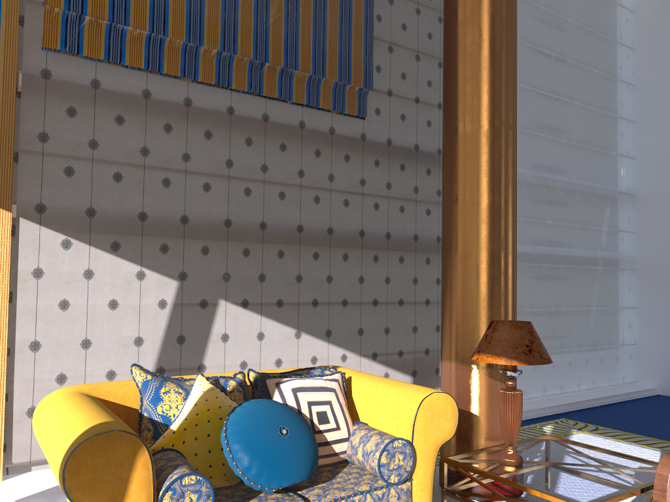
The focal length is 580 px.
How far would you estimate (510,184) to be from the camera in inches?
149

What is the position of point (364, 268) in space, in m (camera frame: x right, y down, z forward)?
(0.16, 0.11, 5.35)

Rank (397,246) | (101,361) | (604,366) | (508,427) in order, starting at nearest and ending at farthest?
(508,427) < (101,361) < (397,246) < (604,366)

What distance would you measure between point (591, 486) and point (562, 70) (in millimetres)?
7141

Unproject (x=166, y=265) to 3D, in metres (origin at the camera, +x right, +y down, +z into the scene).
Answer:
(-1.34, 0.06, 4.30)

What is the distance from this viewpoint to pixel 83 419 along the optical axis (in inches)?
86.9

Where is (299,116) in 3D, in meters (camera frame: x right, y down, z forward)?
(-0.41, -1.21, 5.00)

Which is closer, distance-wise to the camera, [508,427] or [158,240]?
[508,427]

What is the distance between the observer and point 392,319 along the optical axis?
217 inches

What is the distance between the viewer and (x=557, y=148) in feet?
22.4

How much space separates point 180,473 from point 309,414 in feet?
2.61

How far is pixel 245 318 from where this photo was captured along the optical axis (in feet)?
15.2

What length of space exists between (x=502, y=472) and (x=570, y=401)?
15.4 feet

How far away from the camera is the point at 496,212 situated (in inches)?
147

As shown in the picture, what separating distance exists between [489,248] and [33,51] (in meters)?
3.25

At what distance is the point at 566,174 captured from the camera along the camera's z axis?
6923mm

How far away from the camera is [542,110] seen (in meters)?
6.69

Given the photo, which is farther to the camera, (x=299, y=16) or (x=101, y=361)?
(x=299, y=16)

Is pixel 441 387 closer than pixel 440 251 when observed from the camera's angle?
Yes

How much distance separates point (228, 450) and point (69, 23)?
10.2 feet

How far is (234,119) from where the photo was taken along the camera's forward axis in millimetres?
4645

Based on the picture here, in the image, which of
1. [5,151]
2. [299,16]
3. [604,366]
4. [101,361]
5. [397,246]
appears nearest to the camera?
[5,151]

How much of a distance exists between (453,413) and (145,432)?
1.48 metres
